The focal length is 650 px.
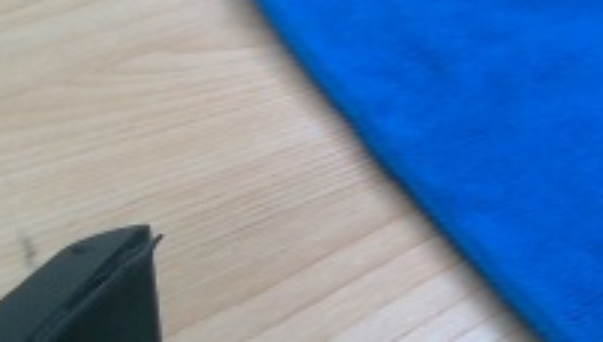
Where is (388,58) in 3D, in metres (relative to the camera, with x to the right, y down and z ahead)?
(0.031, -0.039, 0.228)

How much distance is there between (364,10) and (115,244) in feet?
0.580

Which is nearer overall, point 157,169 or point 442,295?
point 442,295

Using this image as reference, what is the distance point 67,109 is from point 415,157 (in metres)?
0.111

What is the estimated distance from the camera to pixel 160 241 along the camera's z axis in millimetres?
181

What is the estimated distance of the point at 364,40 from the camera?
235 millimetres

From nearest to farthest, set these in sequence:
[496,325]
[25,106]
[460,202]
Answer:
[496,325] → [460,202] → [25,106]

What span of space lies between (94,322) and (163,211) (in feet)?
0.363

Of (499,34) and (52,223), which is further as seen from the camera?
(499,34)

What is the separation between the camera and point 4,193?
0.634 feet

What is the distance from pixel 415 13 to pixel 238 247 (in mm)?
120

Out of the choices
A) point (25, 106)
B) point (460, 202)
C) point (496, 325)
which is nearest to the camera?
point (496, 325)

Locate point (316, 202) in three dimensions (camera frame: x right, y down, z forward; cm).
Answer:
(0.5, 0.9, 18.9)

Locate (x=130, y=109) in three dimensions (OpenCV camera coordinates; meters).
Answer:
(-0.054, -0.019, 0.216)

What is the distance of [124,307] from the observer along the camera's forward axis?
8.6 cm

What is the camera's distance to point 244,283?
171 mm

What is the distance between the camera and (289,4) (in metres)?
0.245

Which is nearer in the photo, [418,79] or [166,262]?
[166,262]

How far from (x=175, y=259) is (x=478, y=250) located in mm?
82

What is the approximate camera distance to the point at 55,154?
20.3cm

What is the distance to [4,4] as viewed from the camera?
0.254m

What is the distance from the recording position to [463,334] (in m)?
0.159

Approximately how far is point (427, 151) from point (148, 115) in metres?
0.089
